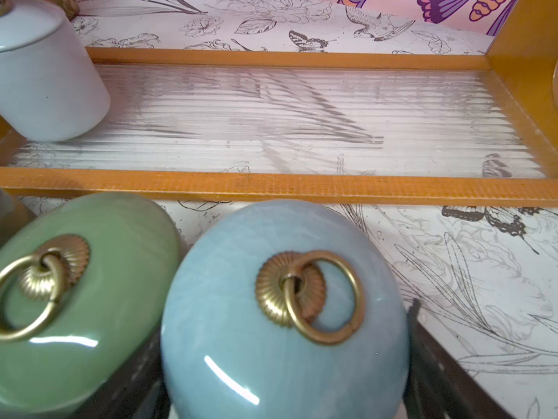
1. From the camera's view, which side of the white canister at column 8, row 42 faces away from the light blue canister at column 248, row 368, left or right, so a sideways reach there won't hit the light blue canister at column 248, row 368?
left
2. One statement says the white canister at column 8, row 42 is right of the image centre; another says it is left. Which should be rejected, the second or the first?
the first
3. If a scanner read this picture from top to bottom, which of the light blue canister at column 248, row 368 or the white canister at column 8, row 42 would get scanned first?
the white canister
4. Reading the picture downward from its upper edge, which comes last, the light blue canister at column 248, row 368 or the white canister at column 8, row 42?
the light blue canister
